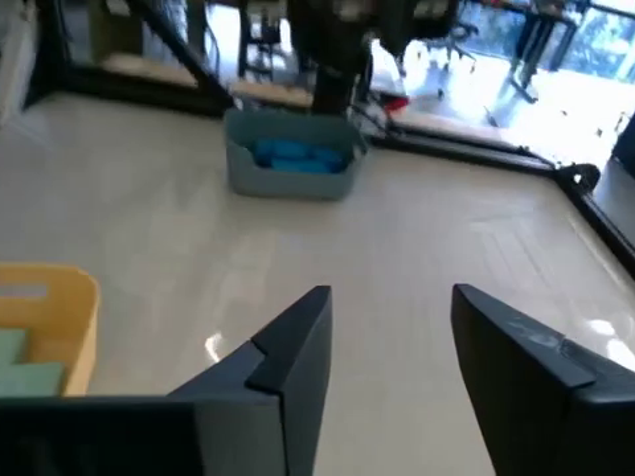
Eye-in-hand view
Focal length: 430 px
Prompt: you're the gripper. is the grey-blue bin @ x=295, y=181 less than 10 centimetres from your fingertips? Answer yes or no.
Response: no

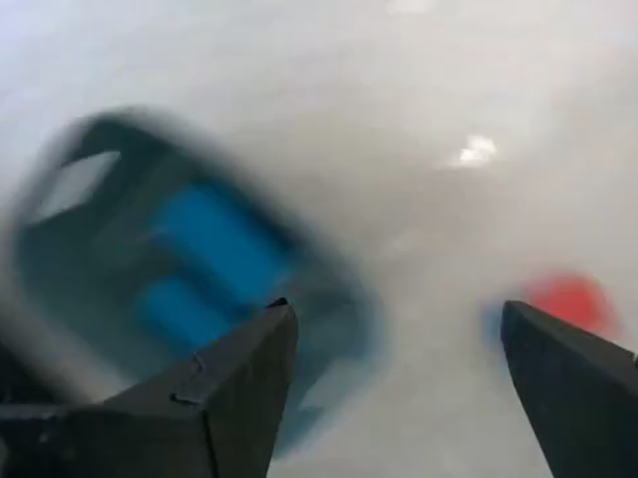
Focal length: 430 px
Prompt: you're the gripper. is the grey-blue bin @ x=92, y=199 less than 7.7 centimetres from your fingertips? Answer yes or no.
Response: no

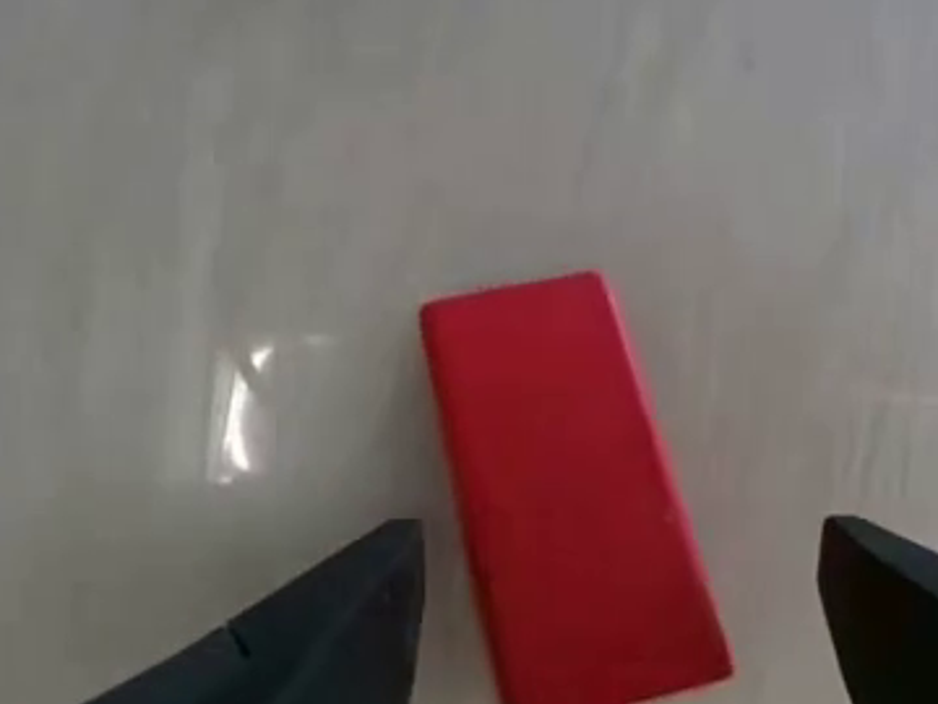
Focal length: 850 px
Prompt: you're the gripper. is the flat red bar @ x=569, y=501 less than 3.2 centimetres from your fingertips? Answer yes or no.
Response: yes

